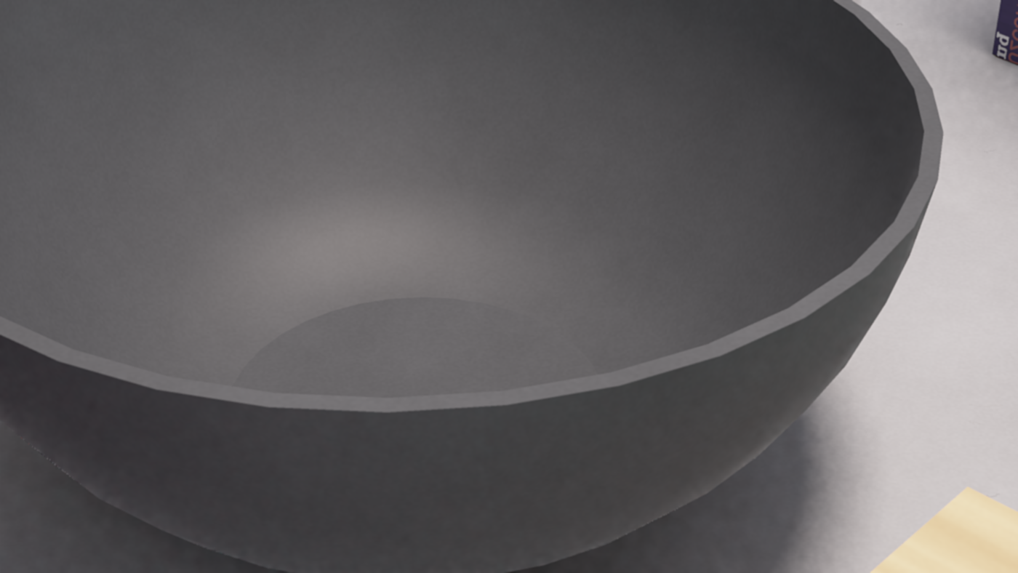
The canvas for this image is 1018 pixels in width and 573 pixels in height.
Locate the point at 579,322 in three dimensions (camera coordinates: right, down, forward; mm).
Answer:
(14, 7, 360)

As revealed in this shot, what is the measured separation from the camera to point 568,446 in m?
0.244

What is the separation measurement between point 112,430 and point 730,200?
0.484 feet

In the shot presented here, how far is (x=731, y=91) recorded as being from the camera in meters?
0.359

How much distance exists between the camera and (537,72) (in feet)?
1.250

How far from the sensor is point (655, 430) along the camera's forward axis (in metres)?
0.248

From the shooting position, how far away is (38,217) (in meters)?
0.339

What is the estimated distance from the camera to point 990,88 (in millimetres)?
453

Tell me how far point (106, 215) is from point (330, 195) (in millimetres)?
48

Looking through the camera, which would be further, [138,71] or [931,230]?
[931,230]

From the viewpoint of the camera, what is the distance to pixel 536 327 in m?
0.361

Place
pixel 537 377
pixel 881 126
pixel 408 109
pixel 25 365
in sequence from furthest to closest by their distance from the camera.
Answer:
pixel 408 109 > pixel 537 377 > pixel 881 126 > pixel 25 365

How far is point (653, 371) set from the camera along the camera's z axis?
0.241 metres

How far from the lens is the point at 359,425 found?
236mm

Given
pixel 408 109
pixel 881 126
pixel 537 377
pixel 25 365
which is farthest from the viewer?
pixel 408 109

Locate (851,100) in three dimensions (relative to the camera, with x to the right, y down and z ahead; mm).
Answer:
(61, -33, 331)

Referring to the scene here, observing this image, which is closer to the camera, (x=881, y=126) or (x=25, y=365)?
(x=25, y=365)

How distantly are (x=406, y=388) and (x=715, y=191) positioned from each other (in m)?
0.071

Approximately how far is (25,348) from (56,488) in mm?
86

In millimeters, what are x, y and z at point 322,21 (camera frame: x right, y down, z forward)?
(-38, -54, 380)

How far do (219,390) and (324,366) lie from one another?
0.112 m

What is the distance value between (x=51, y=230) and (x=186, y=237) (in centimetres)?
3.1
